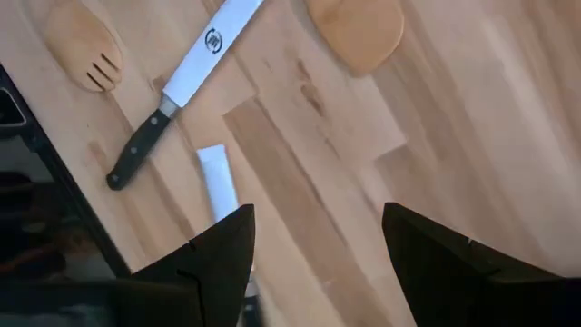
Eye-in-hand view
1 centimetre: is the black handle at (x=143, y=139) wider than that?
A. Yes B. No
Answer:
A
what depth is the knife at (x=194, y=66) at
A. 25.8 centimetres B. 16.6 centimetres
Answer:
A
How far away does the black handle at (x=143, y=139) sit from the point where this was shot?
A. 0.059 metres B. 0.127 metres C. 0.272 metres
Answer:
C
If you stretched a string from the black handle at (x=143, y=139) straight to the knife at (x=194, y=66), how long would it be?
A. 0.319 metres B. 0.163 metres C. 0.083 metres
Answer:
C
